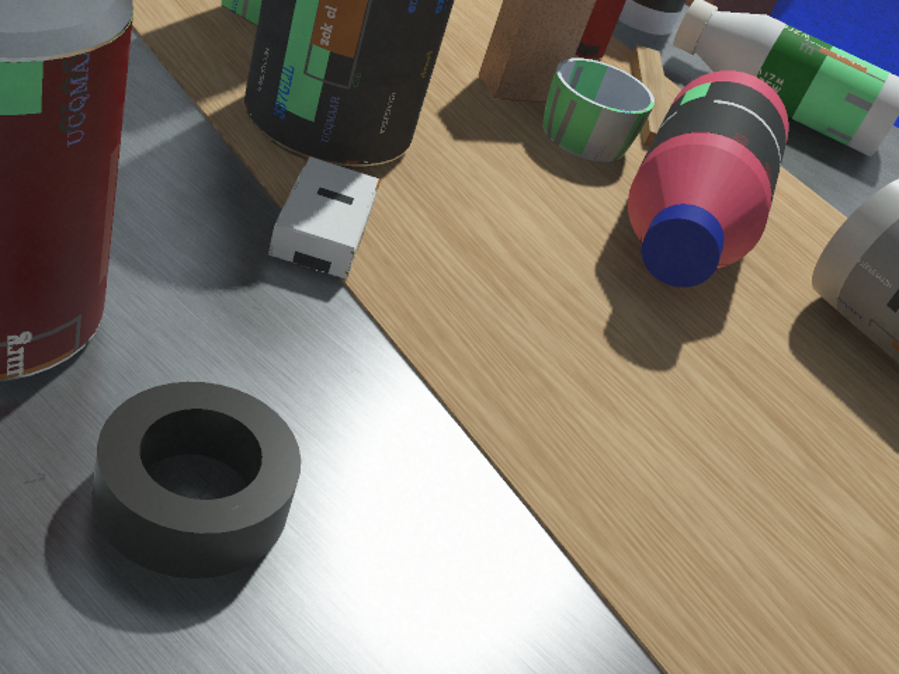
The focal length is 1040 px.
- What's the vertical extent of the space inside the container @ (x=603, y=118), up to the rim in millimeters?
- 22 mm
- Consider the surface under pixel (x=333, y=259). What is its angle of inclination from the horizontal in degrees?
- 90 deg
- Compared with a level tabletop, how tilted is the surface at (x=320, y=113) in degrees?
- 90 deg
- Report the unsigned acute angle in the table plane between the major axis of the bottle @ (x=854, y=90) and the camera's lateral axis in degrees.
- 27 deg
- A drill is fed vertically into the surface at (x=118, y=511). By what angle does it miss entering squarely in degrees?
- 89 deg
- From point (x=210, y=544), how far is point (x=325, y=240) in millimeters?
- 138 mm
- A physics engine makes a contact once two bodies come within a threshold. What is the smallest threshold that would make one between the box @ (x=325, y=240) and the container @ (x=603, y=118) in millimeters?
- 124 mm
